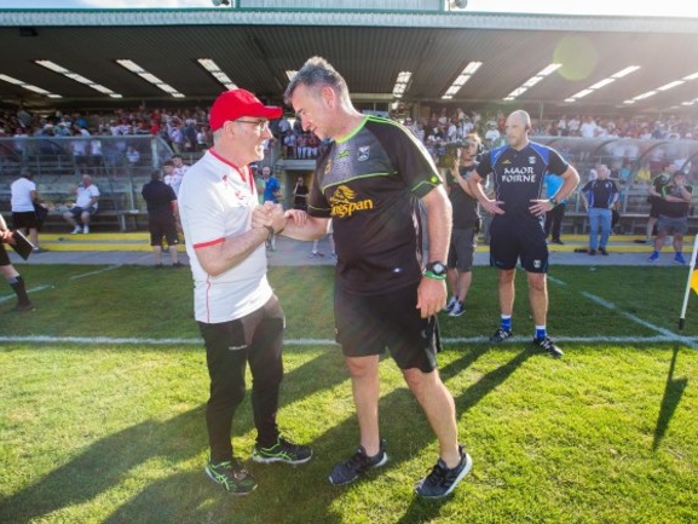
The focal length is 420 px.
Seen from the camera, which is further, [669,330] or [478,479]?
[669,330]

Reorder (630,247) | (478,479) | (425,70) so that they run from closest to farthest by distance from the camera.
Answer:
(478,479)
(630,247)
(425,70)

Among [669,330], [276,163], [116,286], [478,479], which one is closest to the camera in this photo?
[478,479]

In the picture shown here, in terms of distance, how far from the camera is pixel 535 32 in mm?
16104

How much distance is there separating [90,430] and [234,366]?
1878 mm

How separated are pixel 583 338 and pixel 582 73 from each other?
21.2 metres

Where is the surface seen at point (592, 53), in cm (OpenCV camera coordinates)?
(1055, -904, 1863)

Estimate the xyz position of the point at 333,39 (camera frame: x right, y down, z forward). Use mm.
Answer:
(-651, -9001, 17053)

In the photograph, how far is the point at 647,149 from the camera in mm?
13304

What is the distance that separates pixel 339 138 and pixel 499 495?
244 cm

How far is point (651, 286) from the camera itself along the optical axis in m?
7.93

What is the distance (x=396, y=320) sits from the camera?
8.17 ft

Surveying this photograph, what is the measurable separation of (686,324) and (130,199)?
1441 centimetres

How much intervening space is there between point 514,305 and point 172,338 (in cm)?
496

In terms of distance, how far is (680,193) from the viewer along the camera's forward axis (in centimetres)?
1038

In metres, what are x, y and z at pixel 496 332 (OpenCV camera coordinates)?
(1.81, 0.86, 5.24)

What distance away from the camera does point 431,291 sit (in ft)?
7.68

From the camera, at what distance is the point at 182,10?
48.1ft

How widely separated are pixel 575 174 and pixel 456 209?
1.69 meters

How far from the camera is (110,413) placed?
145 inches

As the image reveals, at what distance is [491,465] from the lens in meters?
2.99

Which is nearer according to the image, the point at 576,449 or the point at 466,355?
the point at 576,449

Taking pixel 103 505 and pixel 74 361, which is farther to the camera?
pixel 74 361
